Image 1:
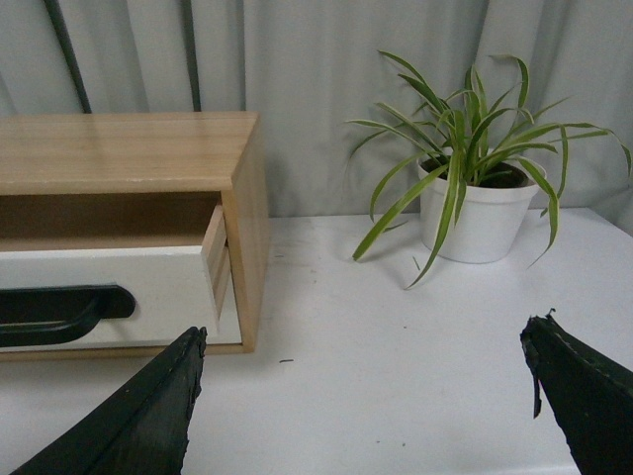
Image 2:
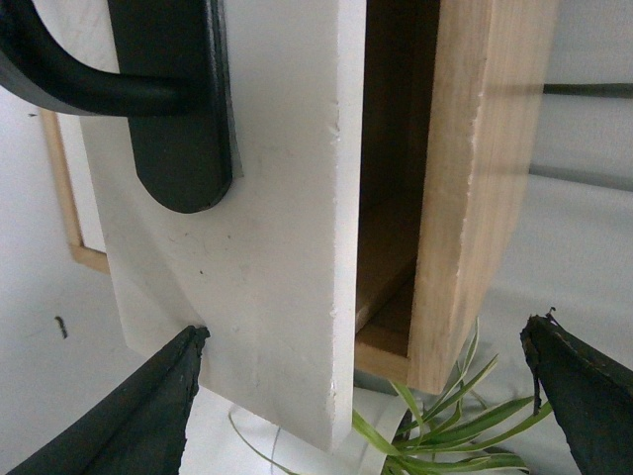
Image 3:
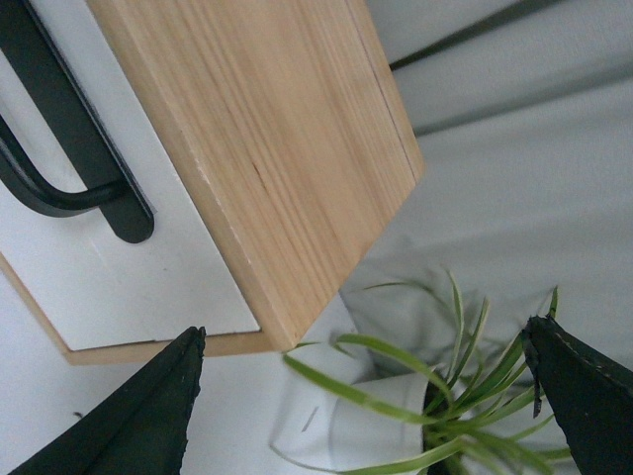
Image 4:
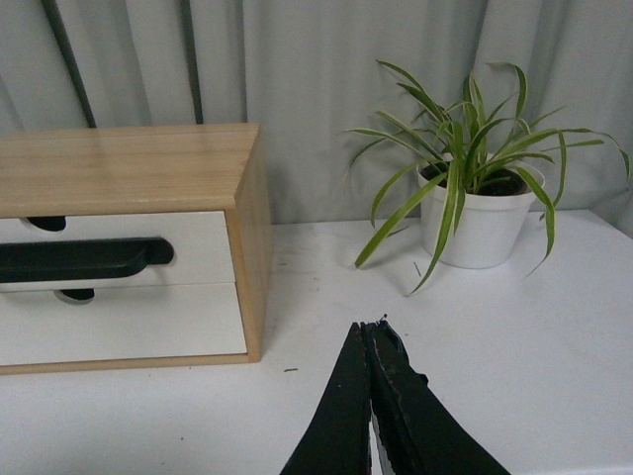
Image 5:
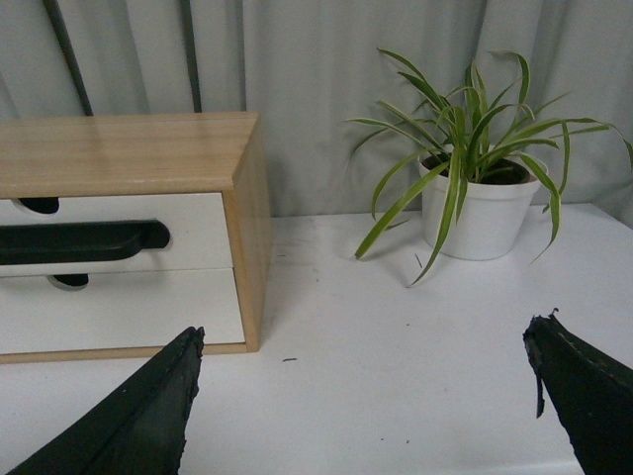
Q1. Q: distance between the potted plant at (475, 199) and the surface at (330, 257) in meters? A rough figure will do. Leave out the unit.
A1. 0.22

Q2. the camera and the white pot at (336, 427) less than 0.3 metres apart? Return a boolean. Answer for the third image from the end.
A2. false

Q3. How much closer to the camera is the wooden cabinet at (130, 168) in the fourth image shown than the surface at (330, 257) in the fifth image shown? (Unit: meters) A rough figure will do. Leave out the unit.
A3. 0.20

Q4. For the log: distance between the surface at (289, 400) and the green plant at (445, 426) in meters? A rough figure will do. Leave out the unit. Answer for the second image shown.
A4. 0.43

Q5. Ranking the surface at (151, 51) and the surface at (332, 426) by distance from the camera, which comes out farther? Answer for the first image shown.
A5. surface at (151, 51)

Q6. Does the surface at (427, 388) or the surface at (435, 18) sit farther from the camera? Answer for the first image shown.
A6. surface at (435, 18)

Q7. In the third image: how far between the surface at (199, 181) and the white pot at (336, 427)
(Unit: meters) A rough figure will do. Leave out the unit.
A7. 0.43

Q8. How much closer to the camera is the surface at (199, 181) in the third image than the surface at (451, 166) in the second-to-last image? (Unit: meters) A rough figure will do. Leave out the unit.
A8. 0.37

